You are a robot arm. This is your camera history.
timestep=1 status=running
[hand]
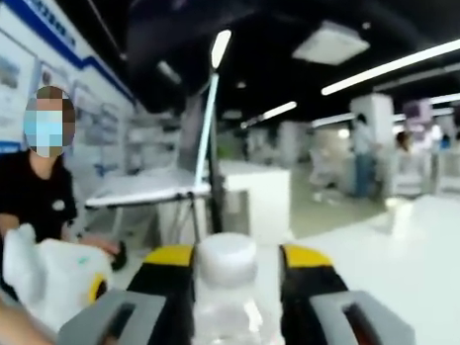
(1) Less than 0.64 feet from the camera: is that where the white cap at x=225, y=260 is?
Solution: yes
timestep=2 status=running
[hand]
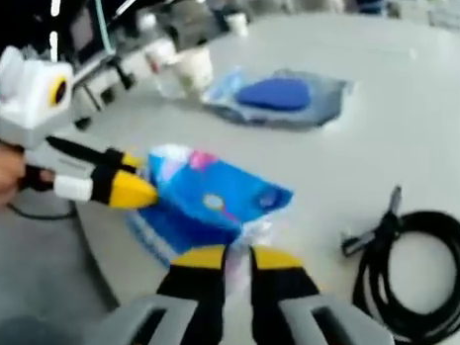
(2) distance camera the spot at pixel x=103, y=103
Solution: 5.2 feet
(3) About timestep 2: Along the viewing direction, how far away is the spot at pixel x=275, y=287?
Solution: 0.2 feet
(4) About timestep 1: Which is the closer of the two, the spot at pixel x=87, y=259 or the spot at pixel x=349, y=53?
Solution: the spot at pixel x=87, y=259
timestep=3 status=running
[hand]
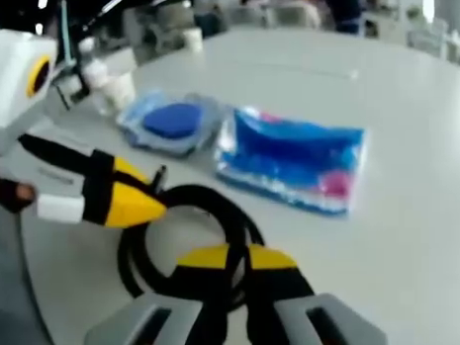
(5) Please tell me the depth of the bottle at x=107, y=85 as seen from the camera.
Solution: 1.0 feet
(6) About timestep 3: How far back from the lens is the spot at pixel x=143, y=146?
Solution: 0.9 feet
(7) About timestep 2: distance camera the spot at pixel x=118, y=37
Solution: 11.6 feet
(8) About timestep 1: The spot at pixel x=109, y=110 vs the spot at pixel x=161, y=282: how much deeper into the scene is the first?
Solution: 9.9 feet
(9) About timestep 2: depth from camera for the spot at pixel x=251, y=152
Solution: 0.7 feet
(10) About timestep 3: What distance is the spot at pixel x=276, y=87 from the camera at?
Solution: 1.1 feet
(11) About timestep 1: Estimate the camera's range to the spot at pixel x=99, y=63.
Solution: 8.2 feet
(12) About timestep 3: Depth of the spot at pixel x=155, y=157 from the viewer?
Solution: 0.8 feet
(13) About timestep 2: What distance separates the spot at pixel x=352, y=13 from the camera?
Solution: 5.2 feet
